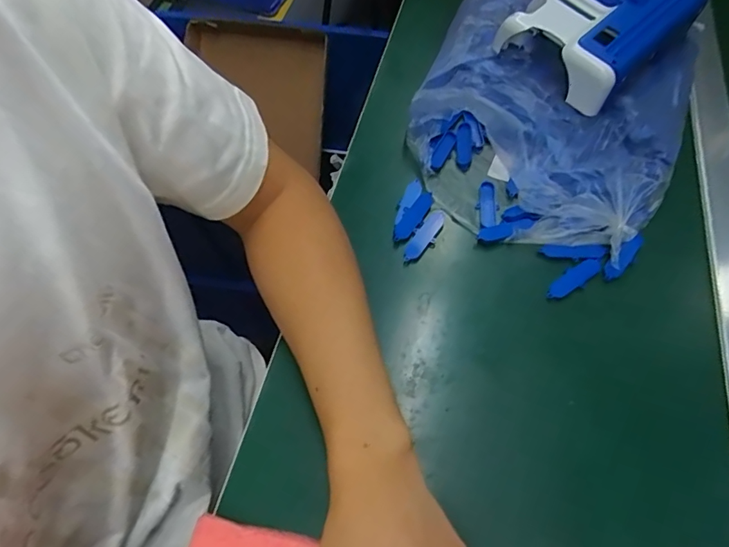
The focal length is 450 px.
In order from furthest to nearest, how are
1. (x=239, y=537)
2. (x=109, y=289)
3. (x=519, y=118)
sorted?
(x=519, y=118)
(x=239, y=537)
(x=109, y=289)

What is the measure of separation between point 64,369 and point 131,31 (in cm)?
17.8

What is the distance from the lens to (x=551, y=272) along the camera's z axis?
375 mm

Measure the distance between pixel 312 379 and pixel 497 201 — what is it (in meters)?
0.239

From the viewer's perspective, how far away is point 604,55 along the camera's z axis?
15.26 inches

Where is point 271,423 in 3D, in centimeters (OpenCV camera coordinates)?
(-6.8, 11.0, 34.1)

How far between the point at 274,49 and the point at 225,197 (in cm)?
68.5

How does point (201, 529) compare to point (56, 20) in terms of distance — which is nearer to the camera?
point (56, 20)

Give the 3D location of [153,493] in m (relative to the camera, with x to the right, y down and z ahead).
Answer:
(-0.161, 0.169, 0.362)

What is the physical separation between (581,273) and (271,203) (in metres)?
0.258

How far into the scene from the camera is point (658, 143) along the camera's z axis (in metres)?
0.400

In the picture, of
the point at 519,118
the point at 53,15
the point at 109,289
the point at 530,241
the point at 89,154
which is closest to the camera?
the point at 53,15

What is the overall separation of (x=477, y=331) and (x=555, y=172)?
0.174 m

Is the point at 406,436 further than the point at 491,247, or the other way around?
the point at 491,247

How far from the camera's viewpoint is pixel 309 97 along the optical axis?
0.854 metres

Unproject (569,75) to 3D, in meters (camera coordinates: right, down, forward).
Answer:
(0.199, -0.191, 0.425)

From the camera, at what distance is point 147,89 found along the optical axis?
0.250 m

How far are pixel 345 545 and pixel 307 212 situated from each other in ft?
0.703

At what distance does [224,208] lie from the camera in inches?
12.67

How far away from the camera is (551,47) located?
1.400ft

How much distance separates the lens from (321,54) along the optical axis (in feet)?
2.720

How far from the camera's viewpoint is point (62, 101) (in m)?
0.211

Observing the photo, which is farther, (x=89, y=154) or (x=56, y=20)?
(x=89, y=154)
